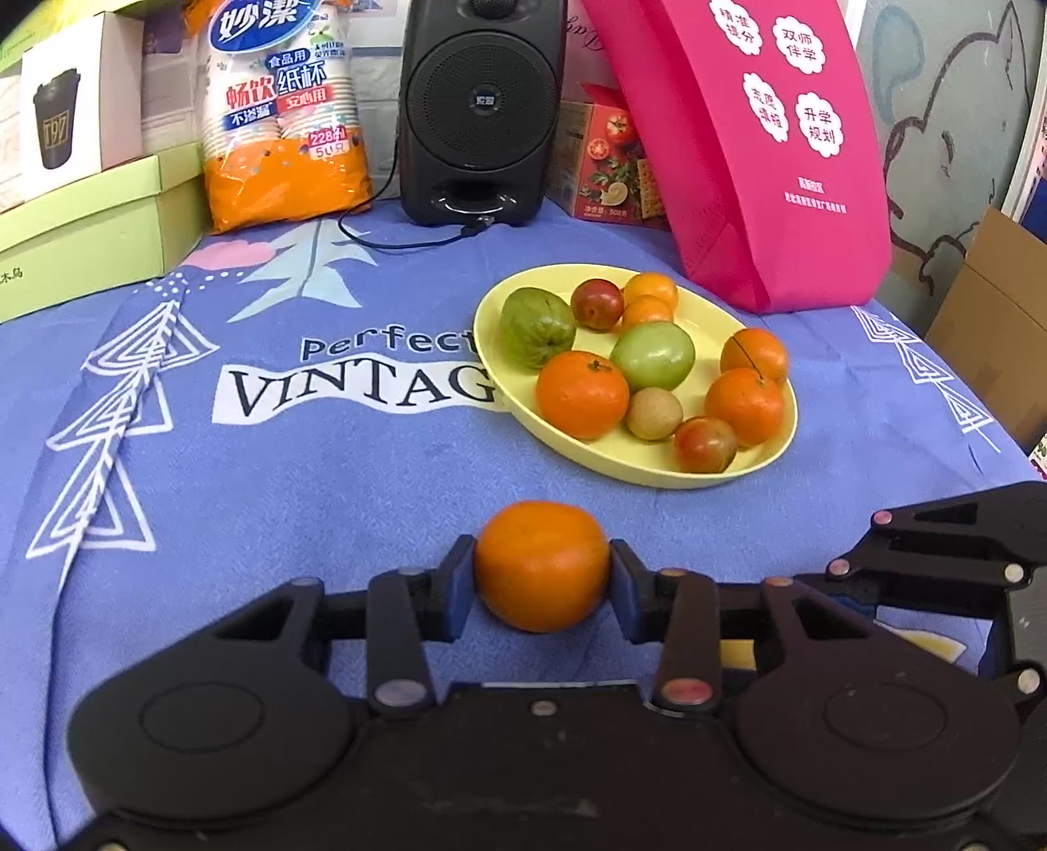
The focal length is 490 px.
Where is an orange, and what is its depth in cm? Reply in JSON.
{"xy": [542, 566], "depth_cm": 12.9}
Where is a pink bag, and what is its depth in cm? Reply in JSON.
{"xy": [765, 150], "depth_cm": 32.4}
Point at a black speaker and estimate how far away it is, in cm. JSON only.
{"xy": [481, 108], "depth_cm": 31.1}
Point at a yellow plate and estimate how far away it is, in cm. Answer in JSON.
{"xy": [772, 452], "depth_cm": 21.8}
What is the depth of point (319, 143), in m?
0.317
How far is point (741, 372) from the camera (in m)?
0.230
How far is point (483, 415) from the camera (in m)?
0.220
